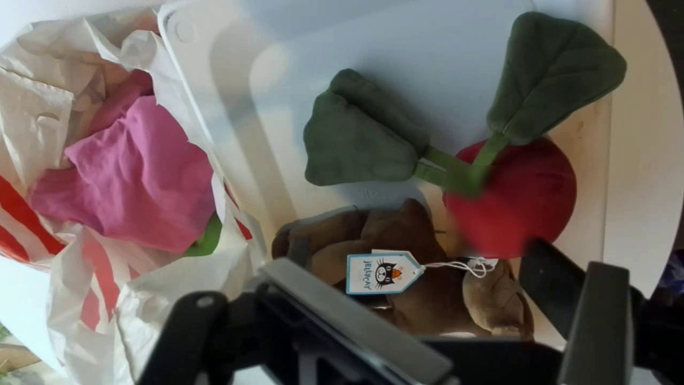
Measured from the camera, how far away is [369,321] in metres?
0.091

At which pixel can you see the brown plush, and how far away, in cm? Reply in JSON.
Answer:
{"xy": [433, 298], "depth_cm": 28.2}

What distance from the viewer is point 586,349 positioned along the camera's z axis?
0.081 meters

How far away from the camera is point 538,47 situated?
216mm

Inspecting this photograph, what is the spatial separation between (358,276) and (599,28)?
21.0 centimetres

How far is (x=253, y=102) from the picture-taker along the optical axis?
27.4 centimetres

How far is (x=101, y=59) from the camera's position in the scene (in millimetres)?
360

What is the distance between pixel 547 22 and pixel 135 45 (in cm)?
30.1

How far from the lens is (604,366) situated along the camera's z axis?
0.076 metres

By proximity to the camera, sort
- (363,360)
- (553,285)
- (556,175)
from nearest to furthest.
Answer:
(363,360), (553,285), (556,175)

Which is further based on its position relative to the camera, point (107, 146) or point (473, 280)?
point (107, 146)

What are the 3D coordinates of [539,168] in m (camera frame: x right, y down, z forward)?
(0.110, -0.015, 0.221)

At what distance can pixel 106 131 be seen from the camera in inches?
14.48

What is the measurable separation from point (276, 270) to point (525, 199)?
0.164 metres

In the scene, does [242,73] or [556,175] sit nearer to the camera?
[556,175]

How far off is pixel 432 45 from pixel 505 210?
0.112m

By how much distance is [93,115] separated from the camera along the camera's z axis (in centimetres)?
37.9

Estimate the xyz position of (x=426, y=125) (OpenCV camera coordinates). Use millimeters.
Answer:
(57, -48, 272)
